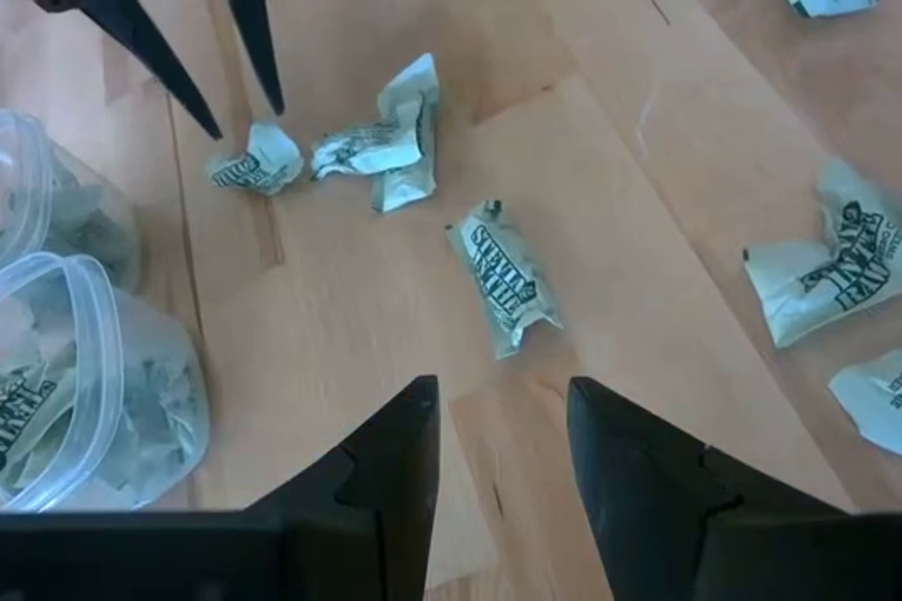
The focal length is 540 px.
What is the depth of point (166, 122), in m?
0.27
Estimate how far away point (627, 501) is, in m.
0.08
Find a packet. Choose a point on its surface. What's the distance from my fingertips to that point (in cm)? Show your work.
Where the fingertips would meet: at (505, 400), depth ≈ 11.0 cm
Packet: at (820, 281), depth ≈ 13.5 cm
Ahead = object depth - fingertip depth = 13.5 - 11.0 = 2.5 cm
Right of the fingertips ≈ 8.2 cm
Down from the fingertips ≈ -2.5 cm
Straight-line distance = √(ahead² + right² + down²) = √(2.5² + 8.2² + (-2.5)²) = 8.9 cm
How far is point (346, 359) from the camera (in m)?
0.19
